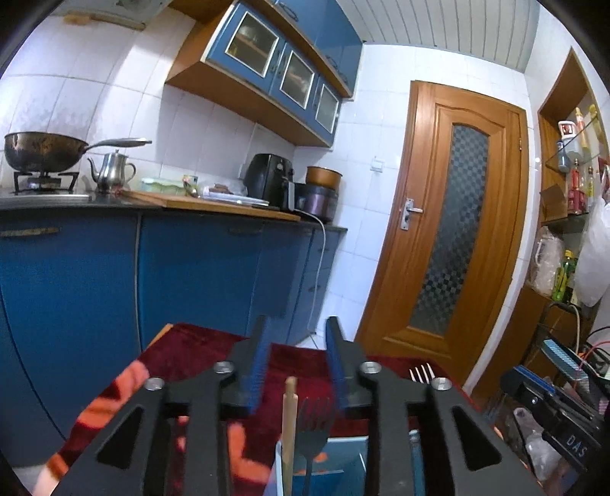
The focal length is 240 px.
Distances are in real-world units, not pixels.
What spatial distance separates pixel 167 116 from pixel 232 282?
80.0 cm

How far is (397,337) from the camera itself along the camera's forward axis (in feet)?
4.255

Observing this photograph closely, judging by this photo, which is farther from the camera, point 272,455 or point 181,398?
point 272,455

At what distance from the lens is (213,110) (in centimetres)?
96.0

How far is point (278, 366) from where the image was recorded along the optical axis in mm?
343

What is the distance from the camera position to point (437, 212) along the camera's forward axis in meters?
1.137

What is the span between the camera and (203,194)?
0.919m

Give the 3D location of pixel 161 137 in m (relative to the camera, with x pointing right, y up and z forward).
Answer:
(-0.609, 0.540, 0.798)

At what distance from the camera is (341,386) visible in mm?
74

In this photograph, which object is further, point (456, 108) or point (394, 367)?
point (456, 108)

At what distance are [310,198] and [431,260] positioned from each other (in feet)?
2.549

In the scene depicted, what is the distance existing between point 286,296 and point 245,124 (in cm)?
98.9

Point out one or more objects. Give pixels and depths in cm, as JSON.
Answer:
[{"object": "thin pale wooden chopstick", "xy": [289, 431], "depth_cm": 11.2}, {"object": "light-blue plastic utensil caddy", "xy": [342, 458], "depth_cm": 12.8}, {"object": "dark fork", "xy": [312, 424], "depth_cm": 11.6}]

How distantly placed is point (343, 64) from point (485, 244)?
141.0 cm

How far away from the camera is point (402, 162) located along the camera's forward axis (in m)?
1.231

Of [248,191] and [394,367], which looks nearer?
[394,367]

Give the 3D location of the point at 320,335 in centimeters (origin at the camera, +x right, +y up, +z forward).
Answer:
(15.0, -53.5, 163.5)

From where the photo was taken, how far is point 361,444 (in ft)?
0.416
